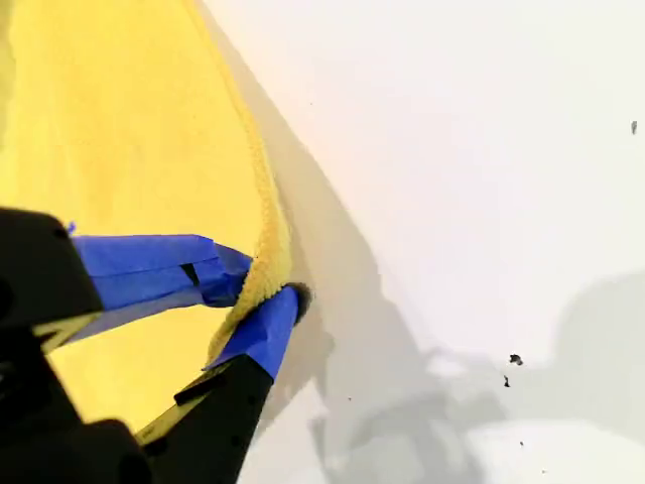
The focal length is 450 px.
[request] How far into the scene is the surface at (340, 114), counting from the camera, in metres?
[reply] It's roughly 0.156 metres from the lens.
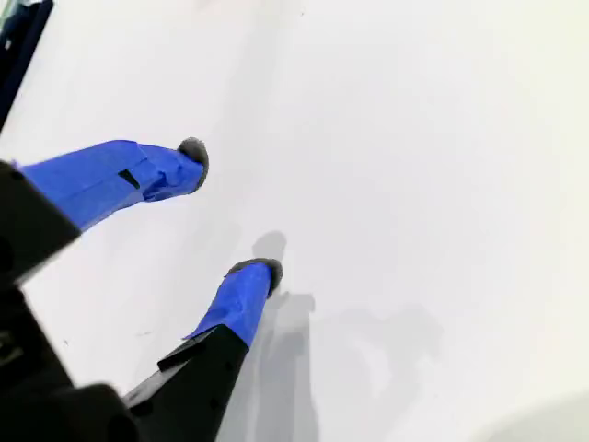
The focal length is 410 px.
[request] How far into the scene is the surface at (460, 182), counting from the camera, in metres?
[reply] It's roughly 0.135 metres from the lens.
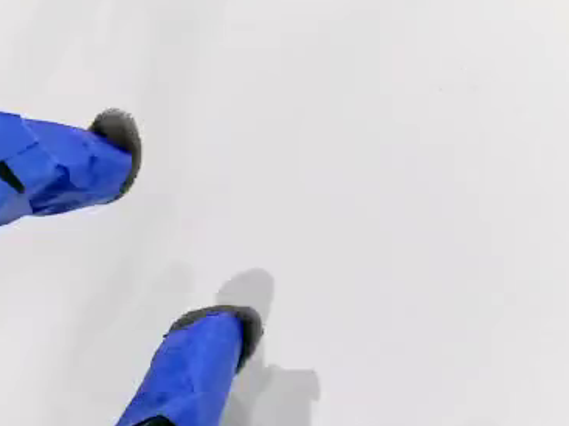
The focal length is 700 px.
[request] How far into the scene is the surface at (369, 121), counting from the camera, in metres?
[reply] It's roughly 0.162 metres from the lens.
